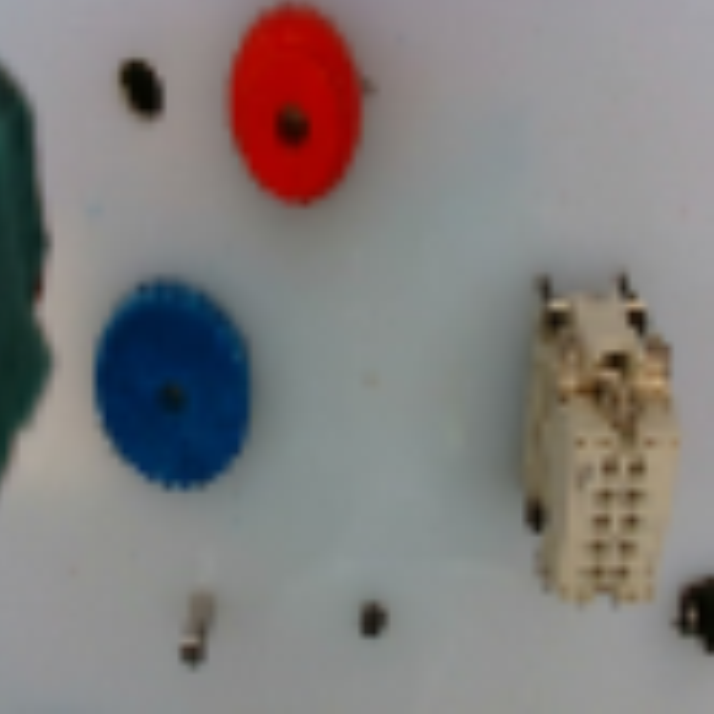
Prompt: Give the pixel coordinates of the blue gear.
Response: column 167, row 374

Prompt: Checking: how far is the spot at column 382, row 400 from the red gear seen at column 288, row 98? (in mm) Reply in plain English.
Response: That's roughly 171 mm.

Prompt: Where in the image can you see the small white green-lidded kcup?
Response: I'd need a view that shows the small white green-lidded kcup, and this one doesn't.

